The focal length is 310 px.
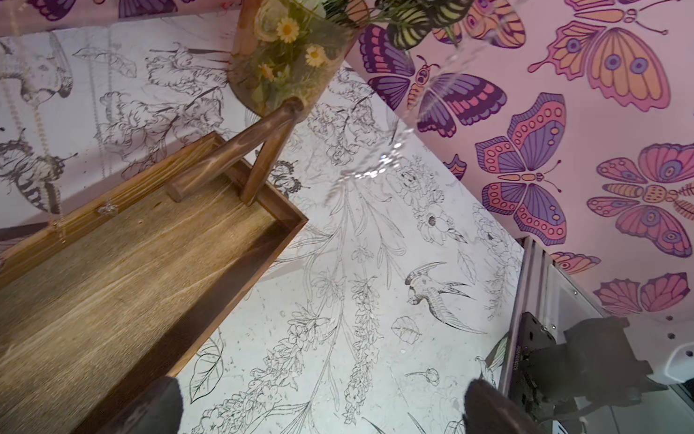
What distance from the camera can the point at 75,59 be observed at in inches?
13.88

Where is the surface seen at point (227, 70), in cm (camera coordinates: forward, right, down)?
(48.1, -18.8, -21.4)

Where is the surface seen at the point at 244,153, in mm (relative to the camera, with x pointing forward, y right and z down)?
(231, -78, -44)

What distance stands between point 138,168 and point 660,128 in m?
0.758

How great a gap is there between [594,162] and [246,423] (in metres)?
0.680

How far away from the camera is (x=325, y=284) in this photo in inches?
15.31

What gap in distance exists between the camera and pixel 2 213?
9.82 inches

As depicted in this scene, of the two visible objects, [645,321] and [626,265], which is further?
[626,265]

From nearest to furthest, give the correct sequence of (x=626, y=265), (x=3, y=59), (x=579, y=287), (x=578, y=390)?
(x=3, y=59) → (x=578, y=390) → (x=626, y=265) → (x=579, y=287)

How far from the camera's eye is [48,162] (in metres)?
0.286

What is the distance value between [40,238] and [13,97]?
180 mm

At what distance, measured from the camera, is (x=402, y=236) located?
0.507m

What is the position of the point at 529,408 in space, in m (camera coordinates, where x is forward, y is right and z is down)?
(0.449, 0.247, 0.245)

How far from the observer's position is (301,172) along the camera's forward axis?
18.06 inches

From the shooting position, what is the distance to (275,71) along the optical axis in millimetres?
415

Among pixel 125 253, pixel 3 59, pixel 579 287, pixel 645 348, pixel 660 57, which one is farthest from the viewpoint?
pixel 579 287

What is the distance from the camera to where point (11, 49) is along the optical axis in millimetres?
317

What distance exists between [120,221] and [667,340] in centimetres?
58.5

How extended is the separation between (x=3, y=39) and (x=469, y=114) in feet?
2.339

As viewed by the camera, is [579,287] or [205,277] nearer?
[205,277]

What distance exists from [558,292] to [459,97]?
0.416 m

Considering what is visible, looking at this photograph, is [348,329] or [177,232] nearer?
[177,232]

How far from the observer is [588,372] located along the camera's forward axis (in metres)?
0.416
